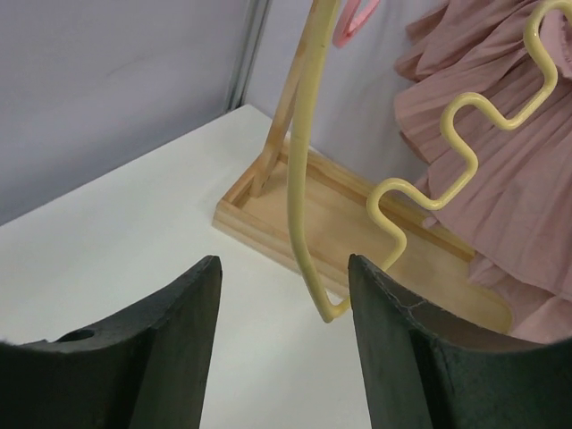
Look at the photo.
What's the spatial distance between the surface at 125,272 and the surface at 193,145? 294 mm
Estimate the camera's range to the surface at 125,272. 513 mm
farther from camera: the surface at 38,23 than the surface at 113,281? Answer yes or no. No
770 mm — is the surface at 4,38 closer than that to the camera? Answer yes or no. Yes
